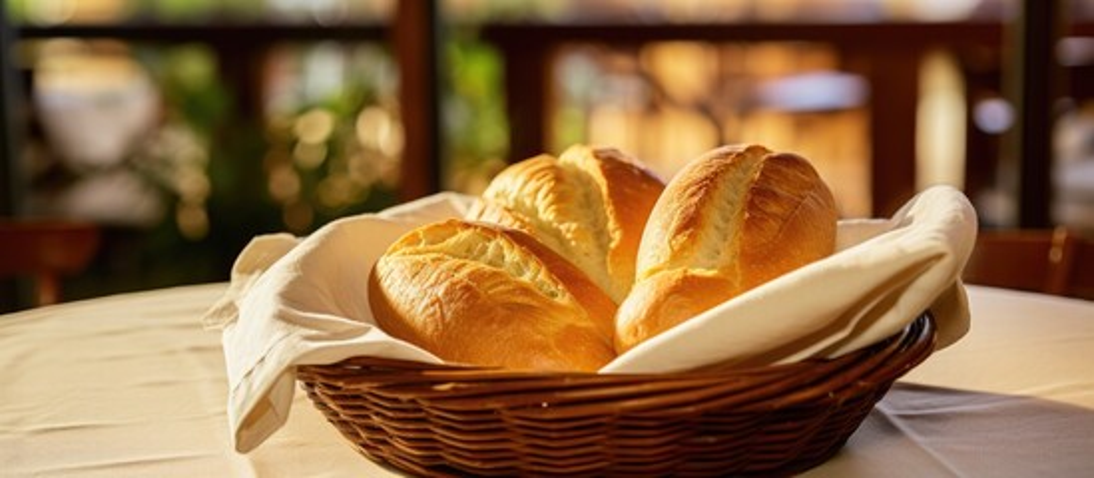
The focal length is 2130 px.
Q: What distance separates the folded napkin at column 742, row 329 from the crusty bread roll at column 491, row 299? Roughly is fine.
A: Best guess: 11 centimeters.
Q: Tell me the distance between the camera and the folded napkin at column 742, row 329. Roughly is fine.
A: It's about 83 centimeters away.
